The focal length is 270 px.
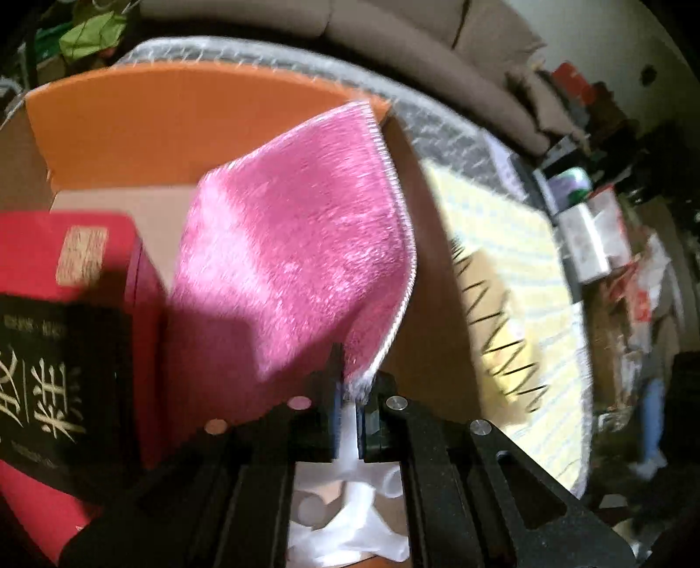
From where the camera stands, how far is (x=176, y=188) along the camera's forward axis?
0.493 ft

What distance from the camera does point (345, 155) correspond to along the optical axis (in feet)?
0.43

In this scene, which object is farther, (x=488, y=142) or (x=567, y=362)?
(x=488, y=142)

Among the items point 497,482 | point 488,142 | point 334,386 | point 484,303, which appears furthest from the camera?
point 488,142

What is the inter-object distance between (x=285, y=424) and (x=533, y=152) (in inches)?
59.90

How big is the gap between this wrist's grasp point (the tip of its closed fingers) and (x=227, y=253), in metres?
0.08

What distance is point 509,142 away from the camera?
0.98m

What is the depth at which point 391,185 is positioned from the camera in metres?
0.13

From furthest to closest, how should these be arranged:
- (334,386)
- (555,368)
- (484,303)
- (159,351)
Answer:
1. (555,368)
2. (484,303)
3. (159,351)
4. (334,386)

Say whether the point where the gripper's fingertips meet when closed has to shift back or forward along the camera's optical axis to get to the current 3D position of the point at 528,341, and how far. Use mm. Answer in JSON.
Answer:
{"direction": "forward", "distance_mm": 41}

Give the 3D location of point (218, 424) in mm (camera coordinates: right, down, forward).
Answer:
(-37, 41, 64)

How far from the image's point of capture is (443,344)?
10.4 centimetres

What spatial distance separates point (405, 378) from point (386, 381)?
3.4 centimetres

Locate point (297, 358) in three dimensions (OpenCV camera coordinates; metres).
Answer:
(-0.026, 0.039, 0.134)

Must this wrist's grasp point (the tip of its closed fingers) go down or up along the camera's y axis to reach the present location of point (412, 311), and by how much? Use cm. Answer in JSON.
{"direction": "up", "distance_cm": 2.1}

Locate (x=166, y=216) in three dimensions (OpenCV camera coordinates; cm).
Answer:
(-11.8, -4.3, 14.3)

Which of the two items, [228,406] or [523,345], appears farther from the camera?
[523,345]

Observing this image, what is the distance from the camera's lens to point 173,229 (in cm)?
14.3

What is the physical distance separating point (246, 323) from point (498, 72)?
167.7cm

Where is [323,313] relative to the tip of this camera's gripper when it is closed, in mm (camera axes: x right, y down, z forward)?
(-12, -19, 5)

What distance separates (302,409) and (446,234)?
0.09 m

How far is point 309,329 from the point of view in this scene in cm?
13.7

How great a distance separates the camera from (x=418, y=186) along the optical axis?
0.12 metres

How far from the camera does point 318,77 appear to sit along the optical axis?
273mm

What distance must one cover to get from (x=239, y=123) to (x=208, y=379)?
13.6cm

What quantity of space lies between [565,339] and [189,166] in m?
0.53

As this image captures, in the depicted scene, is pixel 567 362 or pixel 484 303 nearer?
pixel 484 303
